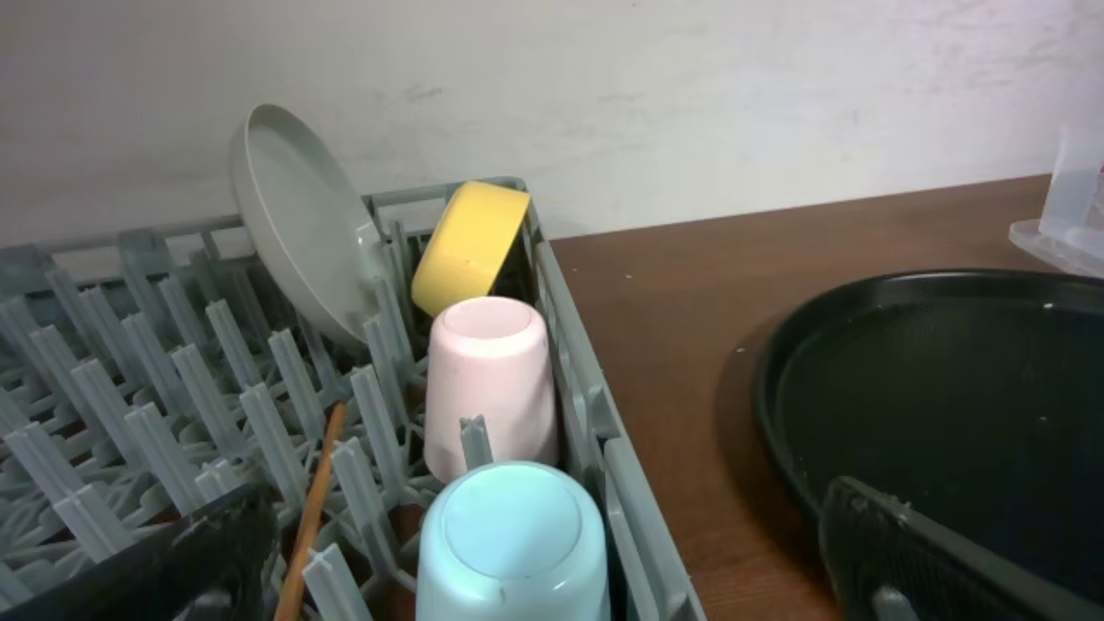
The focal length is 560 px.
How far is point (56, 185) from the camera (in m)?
0.537
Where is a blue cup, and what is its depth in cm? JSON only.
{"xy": [514, 544], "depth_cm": 16.6}
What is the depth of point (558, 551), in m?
0.164
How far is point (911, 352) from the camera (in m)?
0.388
